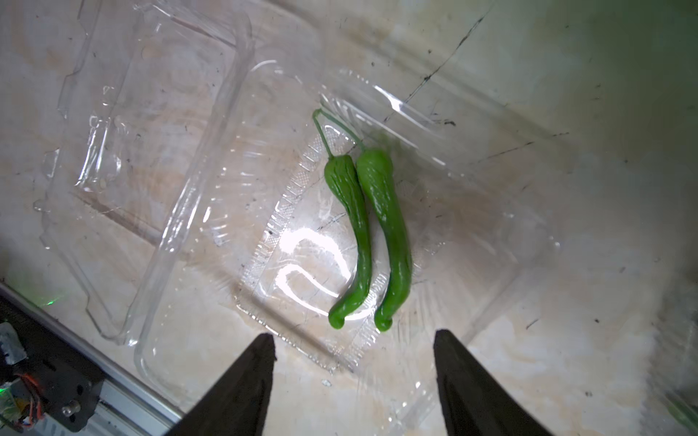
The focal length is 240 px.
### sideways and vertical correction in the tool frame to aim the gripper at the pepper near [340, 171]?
left: 0.6 centimeters and up: 4.8 centimeters

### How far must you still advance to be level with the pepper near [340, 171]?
6.6 centimeters

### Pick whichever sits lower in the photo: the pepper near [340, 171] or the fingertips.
the fingertips

